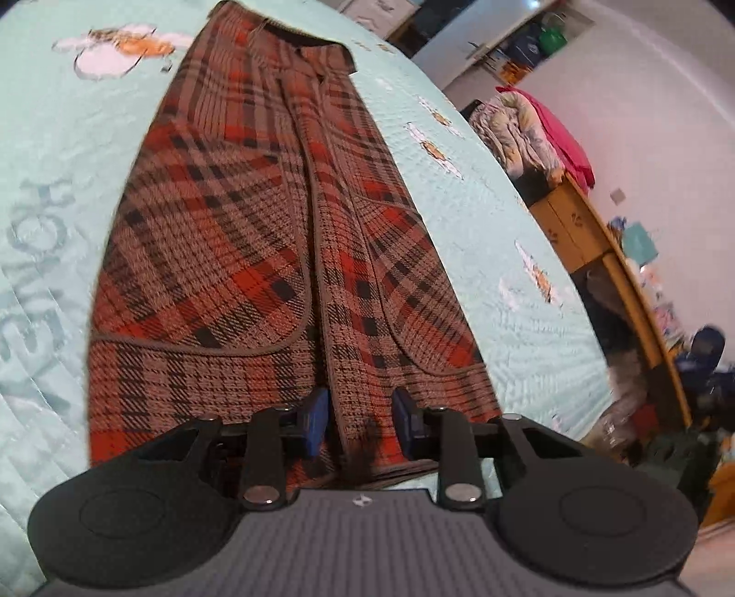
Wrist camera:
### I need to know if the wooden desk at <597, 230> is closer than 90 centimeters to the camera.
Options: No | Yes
No

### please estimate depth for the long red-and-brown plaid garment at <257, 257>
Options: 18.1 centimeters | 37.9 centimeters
18.1 centimeters

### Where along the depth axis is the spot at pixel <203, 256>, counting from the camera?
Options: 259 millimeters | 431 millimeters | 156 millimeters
156 millimeters

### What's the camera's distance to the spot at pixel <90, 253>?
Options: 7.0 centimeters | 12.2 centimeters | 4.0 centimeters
12.2 centimeters

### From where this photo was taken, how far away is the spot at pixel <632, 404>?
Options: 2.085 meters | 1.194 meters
1.194 meters

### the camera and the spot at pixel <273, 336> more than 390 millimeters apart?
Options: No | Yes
No

